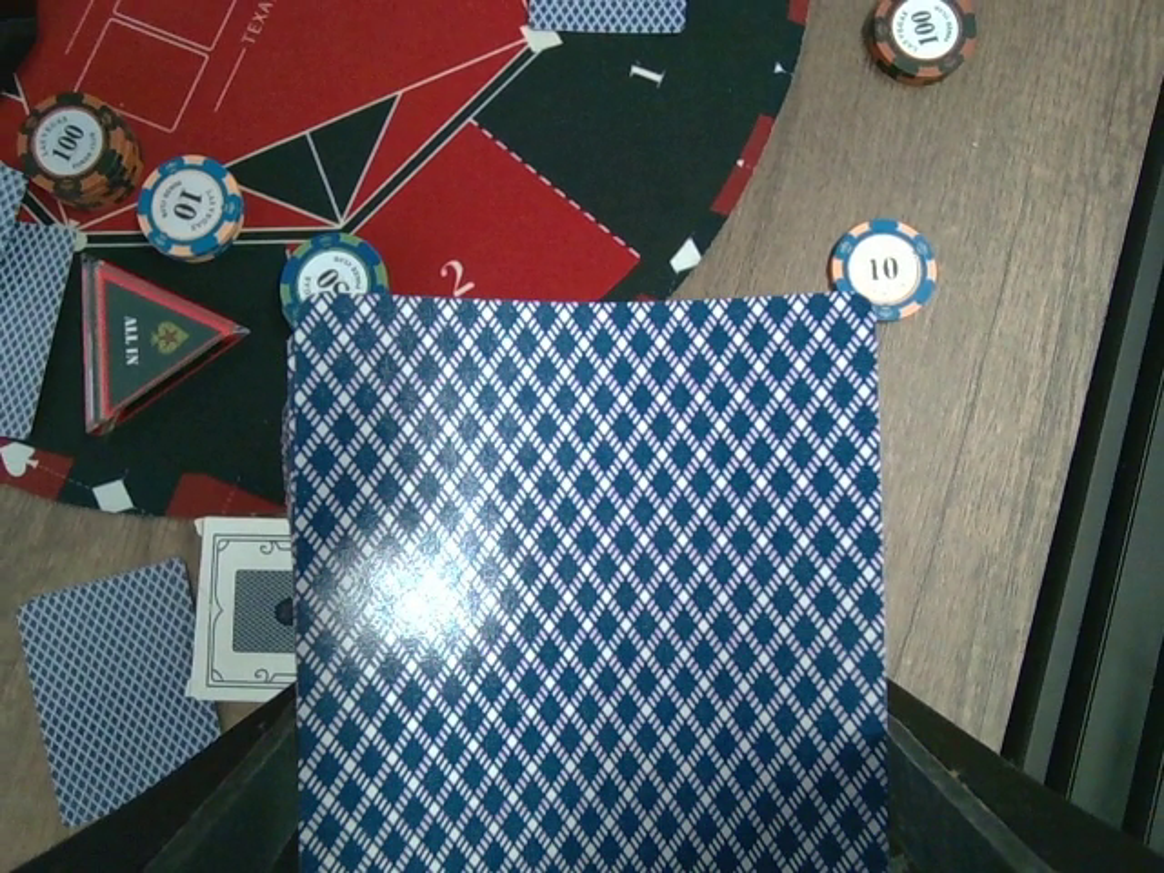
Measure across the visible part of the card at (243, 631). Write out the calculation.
Real size ≈ 6.3 cm
Endpoints: (241, 699), (247, 519)
Size in the image = √((247 - 241)² + (699 - 519)²) = 180 px
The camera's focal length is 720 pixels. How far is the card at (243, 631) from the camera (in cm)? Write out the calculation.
Distance from the camera = focal length × real size / size in the image = 720 × 6.3 / 180 = 25.2 cm
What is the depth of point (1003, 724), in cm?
26.0
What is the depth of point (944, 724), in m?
0.07
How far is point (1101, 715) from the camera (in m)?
0.26
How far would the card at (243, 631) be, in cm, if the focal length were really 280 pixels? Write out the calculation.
Distance from the camera = focal length × real size / size in the image = 280 × 6.3 / 180 = 9.8 cm
